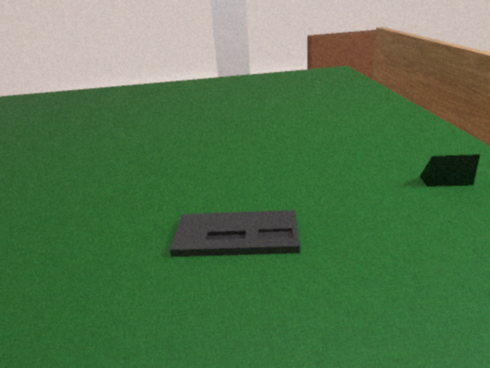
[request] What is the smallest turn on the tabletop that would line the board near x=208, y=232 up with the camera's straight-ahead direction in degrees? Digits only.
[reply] 86
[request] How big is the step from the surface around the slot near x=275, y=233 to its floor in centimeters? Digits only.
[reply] 0.4
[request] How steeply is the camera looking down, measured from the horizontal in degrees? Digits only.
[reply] 27
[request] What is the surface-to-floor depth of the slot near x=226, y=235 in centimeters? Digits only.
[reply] 0.5
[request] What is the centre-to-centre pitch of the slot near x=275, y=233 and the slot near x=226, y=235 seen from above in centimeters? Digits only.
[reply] 5.5
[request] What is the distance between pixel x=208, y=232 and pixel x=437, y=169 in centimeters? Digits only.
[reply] 31.0
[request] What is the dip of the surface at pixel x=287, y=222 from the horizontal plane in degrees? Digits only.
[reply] 0
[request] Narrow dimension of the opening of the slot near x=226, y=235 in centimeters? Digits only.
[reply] 1.6
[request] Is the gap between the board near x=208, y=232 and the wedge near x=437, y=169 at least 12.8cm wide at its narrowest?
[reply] Yes
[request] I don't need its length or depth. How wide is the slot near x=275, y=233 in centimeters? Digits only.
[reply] 1.9
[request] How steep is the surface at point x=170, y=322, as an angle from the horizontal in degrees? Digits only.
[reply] 0
